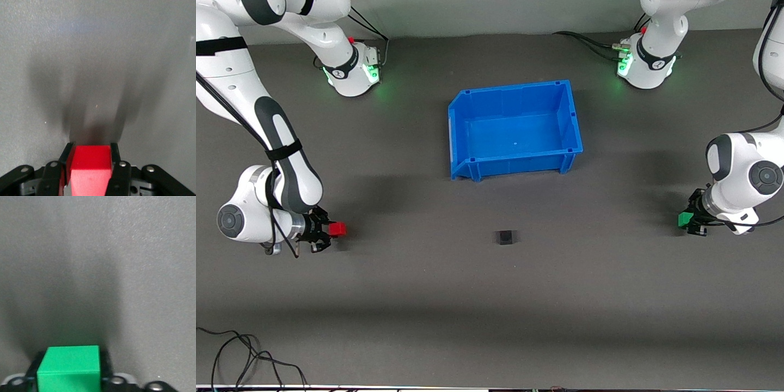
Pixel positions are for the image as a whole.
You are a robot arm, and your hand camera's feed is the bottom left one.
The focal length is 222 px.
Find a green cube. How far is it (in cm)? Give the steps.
Pixel: (69, 379)
Edges: (37, 384), (100, 384)
Size in pixels = 100 − 37 = 63 px
Real size ≈ 3.5 cm
Depth = focal length × real size ÷ size in pixels = 222 × 3.5 ÷ 63 = 12.3 cm
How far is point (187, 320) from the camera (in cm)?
14.6
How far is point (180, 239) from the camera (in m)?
0.140
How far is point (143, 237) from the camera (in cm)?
14.0
